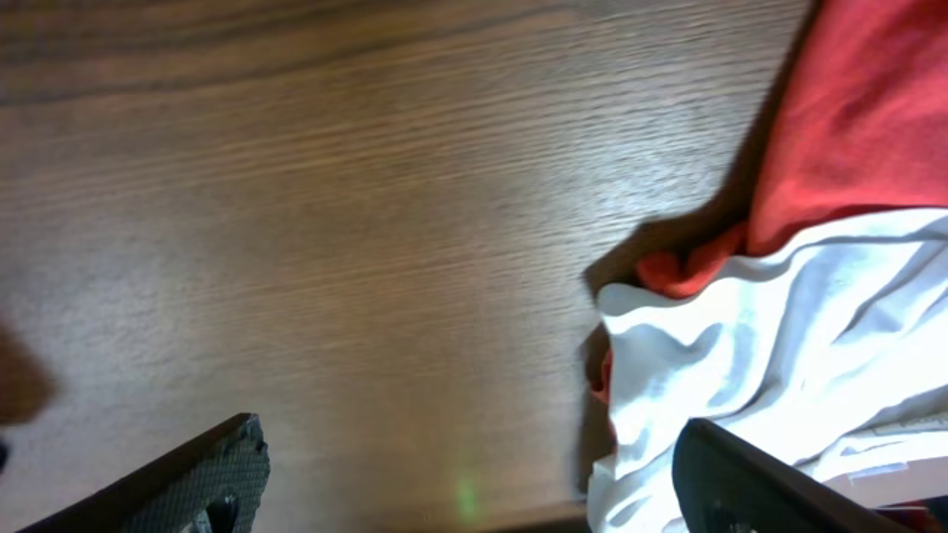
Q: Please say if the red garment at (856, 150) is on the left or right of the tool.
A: Right.
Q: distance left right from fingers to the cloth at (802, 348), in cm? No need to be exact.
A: Right by 12 centimetres.
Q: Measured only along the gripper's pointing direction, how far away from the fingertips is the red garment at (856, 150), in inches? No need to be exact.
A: 3 inches.
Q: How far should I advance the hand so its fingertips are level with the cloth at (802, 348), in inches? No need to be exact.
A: 3 inches.
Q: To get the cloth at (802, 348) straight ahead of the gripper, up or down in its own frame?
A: Down.
